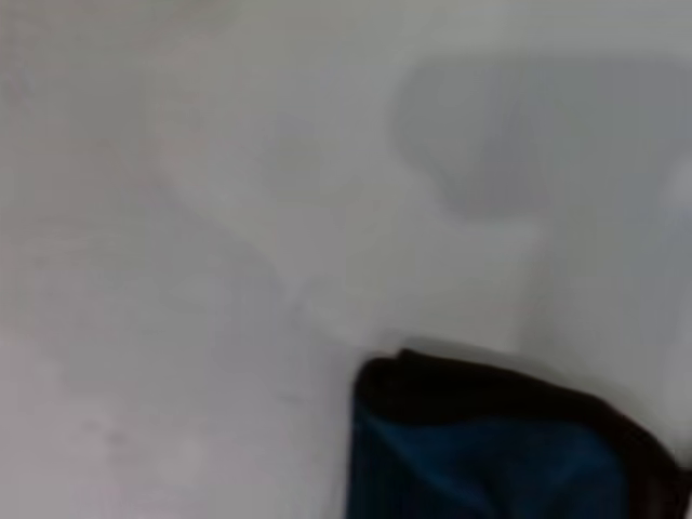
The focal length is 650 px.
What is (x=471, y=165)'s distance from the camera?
209 mm

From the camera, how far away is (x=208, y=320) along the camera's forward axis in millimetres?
205

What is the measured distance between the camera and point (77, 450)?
20.5 centimetres

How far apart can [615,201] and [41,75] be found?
0.600 ft

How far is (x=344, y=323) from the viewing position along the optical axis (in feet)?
0.687

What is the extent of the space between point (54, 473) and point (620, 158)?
20.5 cm

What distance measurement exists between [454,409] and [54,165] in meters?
0.143

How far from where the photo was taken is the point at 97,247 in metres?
0.201

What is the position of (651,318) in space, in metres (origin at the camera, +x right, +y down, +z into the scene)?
(0.097, 0.019, 0.216)

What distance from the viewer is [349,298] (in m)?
0.209

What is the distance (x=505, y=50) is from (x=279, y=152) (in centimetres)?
7.8

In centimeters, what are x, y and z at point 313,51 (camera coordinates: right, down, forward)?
(-1.2, -6.5, 20.2)

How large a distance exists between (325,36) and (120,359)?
11.8 cm

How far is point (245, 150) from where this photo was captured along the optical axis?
203mm

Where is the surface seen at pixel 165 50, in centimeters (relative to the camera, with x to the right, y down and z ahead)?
(-5.6, -6.3, 19.9)

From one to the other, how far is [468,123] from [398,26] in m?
0.037

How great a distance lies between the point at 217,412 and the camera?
20.8 cm

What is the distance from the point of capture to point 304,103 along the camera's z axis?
203 millimetres
